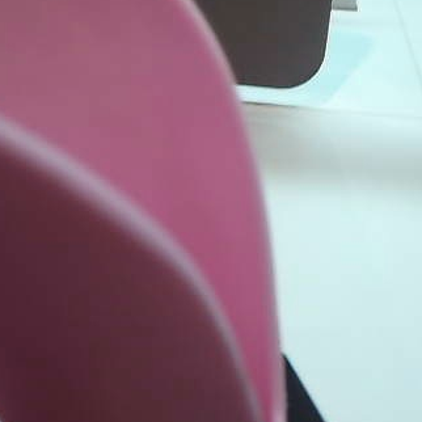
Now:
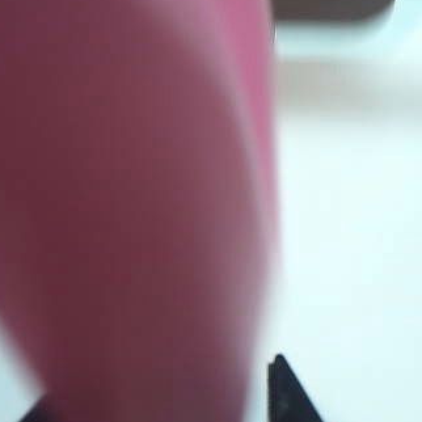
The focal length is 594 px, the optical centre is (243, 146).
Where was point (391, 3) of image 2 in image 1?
[318, 71]
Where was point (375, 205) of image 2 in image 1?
[288, 265]
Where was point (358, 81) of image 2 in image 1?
[289, 139]
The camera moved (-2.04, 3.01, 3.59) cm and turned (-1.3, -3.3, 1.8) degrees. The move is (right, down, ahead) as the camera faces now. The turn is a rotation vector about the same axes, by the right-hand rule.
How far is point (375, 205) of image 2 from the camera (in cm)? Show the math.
In image 1: (288, 265)
Lens distortion: small
With the camera's turn undone = (288, 265) rotated by (1.3, 3.3, -1.8) degrees = (326, 250)
Shift in x = 326 - 375 = -49 px
Pixels from centre = 326 - 243 = 83 px
Depth = (focal length * move right - pixels from centre * move ahead) / shift = (594 * (-2.04) - 83 * 3.59) / (-49) = (-1211.76 - 297.97) / (-49) = -1509.73 / (-49) = 30.8 cm
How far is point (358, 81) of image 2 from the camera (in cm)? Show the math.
In image 1: (289, 139)
Lens distortion: small
With the camera's turn undone = (289, 139) rotated by (1.3, 3.3, -1.8) degrees = (323, 123)
Shift in y = 123 - 81 = 42 px
Pixels from centre = 123 - 146 = -23 px
Depth = (focal length * move down - pixels from centre * move ahead) / shift = (594 * 3.01 - (-23) * 3.59) / 42 = (1787.94 - (-82.57)) / 42 = 1870.51 / 42 = 44.5 cm
